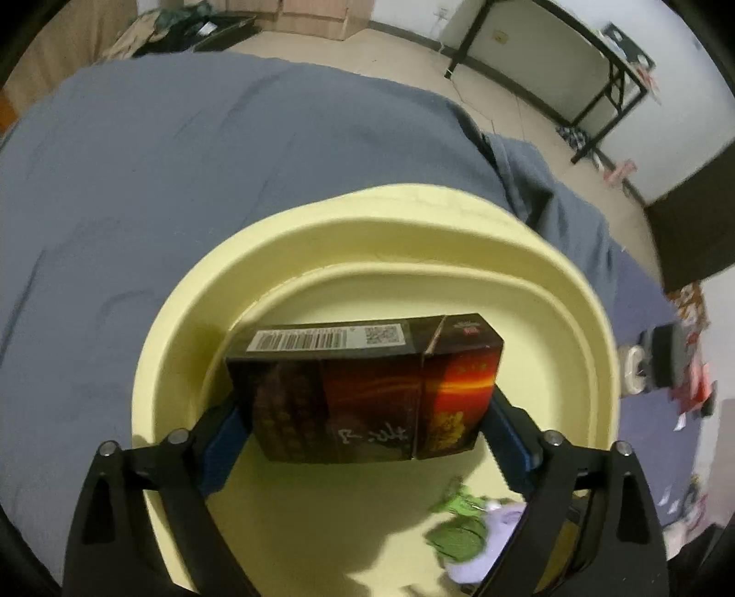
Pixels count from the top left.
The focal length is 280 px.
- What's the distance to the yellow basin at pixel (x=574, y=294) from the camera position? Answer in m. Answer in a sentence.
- It's about 0.119 metres away.
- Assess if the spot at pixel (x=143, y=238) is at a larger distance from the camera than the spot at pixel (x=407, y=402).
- Yes
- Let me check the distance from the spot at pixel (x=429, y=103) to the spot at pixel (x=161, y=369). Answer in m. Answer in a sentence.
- It comes to 0.240 metres.
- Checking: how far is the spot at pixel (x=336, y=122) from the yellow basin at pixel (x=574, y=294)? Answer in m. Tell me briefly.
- Roughly 0.177 metres in a straight line.
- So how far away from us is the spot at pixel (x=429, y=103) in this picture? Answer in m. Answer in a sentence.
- I'd say 0.180 metres.
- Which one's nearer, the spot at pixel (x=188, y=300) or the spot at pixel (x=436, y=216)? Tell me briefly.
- The spot at pixel (x=188, y=300), it seems.
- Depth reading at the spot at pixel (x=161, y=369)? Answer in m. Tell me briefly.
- Maybe 0.073 metres.
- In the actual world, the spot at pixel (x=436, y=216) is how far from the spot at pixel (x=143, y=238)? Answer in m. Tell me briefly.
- Somewhere around 0.146 metres.
